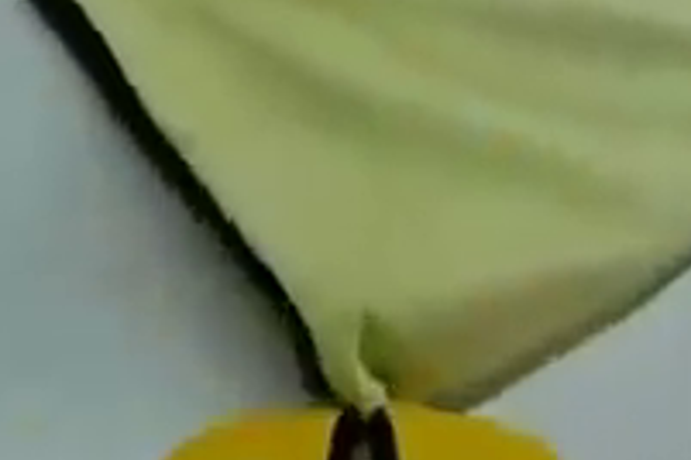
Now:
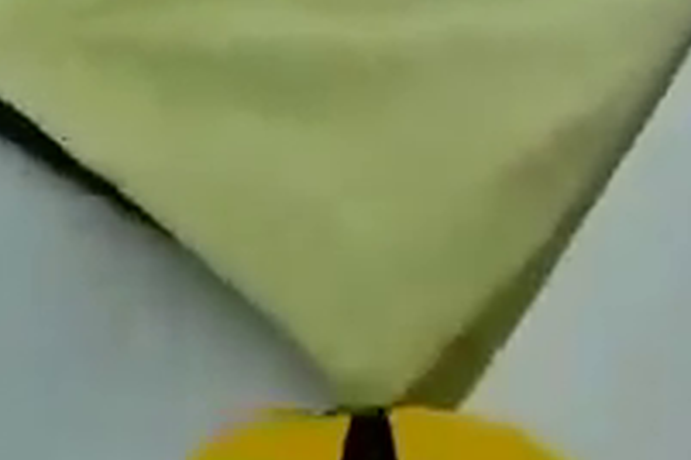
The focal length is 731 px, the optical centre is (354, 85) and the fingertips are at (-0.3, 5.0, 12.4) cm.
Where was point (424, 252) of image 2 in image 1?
[435, 319]
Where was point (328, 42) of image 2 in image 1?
[404, 107]
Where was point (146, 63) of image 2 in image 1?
[228, 44]
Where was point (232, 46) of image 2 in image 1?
[315, 66]
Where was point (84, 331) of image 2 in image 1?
[92, 277]
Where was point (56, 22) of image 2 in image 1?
out of view
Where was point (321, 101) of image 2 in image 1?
[383, 150]
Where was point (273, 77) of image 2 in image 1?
[345, 117]
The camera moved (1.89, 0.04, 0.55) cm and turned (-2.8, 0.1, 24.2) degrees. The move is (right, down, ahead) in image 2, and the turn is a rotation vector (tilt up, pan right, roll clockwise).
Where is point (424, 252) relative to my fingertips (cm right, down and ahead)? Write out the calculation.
Match in image 1: (435, 319)
Lens distortion: small
Corrected for the turn = (435, 319) rotated by (2.8, -0.1, -24.2) degrees = (513, 229)
Shift in x = 513 - 424 = 89 px
Pixels from centre = 513 - 354 = 159 px
Depth = (focal length × move right - pixels from centre × move ahead) / shift = (731 × 1.89 - 159 × 0.55) / 89 = (1381.59 - 87.45) / 89 = 1294.14 / 89 = 14.5 cm
Right of the camera = (x - centre x) × depth / focal length = (424 - 354) × 14.5 / 731 = 1.4 cm
Down from the camera = (y - centre y) × depth / focal length = (252 - 85) × 14.5 / 731 = 3.3 cm
From the fingertips = (right, down, depth) - fingertips = (1.4, 3.3, 14.5) - (-0.3, 5.0, 12.4) = (1.7, -1.7, 2.1) cm
Between the fingers? no
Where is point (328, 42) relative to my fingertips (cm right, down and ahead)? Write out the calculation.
Match in image 1: (404, 107)
Lens distortion: small
Corrected for the turn = (404, 107) rotated by (2.8, -0.1, -24.2) degrees = (400, 50)
Shift in x = 400 - 328 = 72 px
Pixels from centre = 400 - 354 = 46 px
Depth = (focal length × move right - pixels from centre × move ahead) / shift = (731 × 1.89 - 46 × 0.55) / 72 = (1381.59 - 25.3) / 72 = 1356.29 / 72 = 18.8 cm
Right of the camera = (x - centre x) × depth / focal length = (328 - 354) × 18.8 / 731 = -0.7 cm
Down from the camera = (y - centre y) × depth / focal length = (42 - 85) × 18.8 / 731 = -1.1 cm
From the fingertips = (right, down, depth) - fingertips = (-0.7, -1.1, 18.8) - (-0.3, 5.0, 12.4) = (-0.4, -6.1, 6.4) cm
Between the fingers? no
